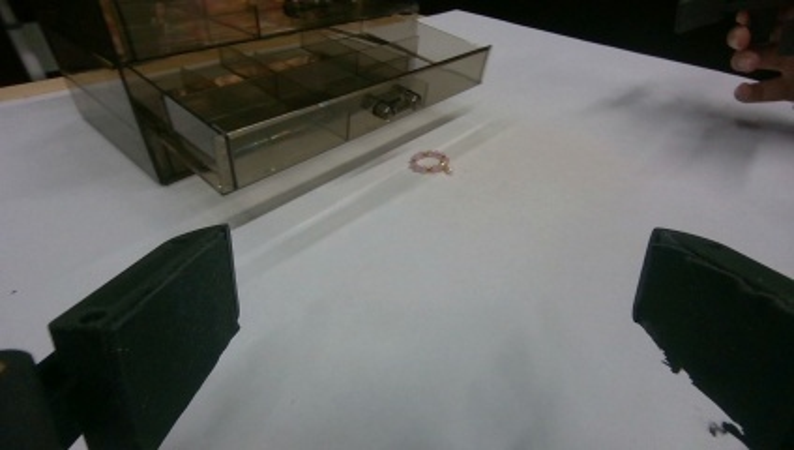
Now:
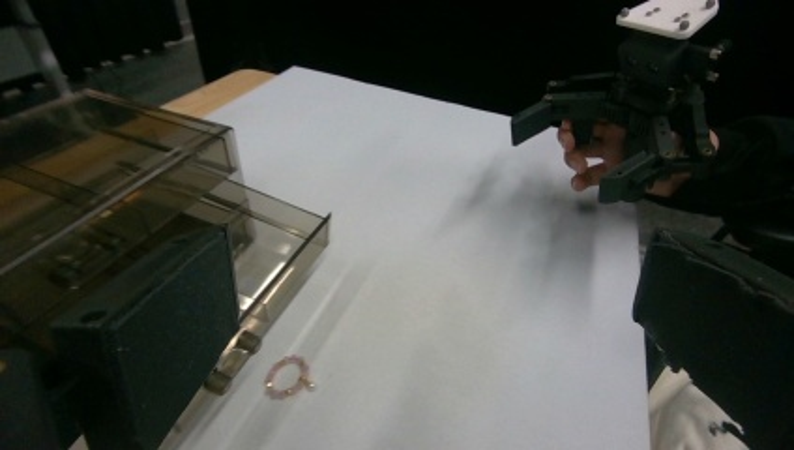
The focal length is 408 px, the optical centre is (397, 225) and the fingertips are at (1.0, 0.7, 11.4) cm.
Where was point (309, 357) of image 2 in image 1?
[450, 157]
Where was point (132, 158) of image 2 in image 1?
out of view
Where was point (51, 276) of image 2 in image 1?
[284, 8]
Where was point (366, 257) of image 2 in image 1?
[509, 116]
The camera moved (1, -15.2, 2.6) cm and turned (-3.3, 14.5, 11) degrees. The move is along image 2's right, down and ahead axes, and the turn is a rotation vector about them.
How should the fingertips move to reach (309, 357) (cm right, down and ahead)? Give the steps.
Match in image 1: (450, 157)
Lens distortion: small
Without the rotation = (450, 157) rotated by (3.3, -14.5, -11) degrees = (330, 133)
Parallax in y = 133 − 357 = -224 px
Pixels from centre = 133 − 225 = -92 px
Depth = (focal length × move down − pixels from centre × move ahead) ÷ parallax = (408 × (-15.2) − (-92) × 2.6) ÷ (-224) = (-6201.6 − (-239.2)) ÷ (-224) = -5962.4 ÷ (-224) = 26.6 cm
Right of the camera = (x − centre x) × depth ÷ focal length = (309 − 397) × 26.6 ÷ 408 = -5.7 cm
Down from the camera = (y − centre y) × depth ÷ focal length = (357 − 225) × 26.6 ÷ 408 = 8.6 cm
Offset = (right, down, depth) − fingertips = (-5.7, 8.6, 26.6) − (1.0, 0.7, 11.4) = (-6.7, 7.9, 15.2) cm
Between the fingers? no
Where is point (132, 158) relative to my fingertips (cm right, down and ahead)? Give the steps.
Match in image 1: out of view, so can't triangulate
Estimated depth ≈ 27.7 cm
Right of the camera ≈ -18.2 cm
Down from the camera ≈ -4.6 cm
Offset = (right, down, depth) − fingertips = (-18.2, -4.6, 27.7) − (1.0, 0.7, 11.4) = (-19.2, -5.3, 16.3) cm
Between the fingers? no
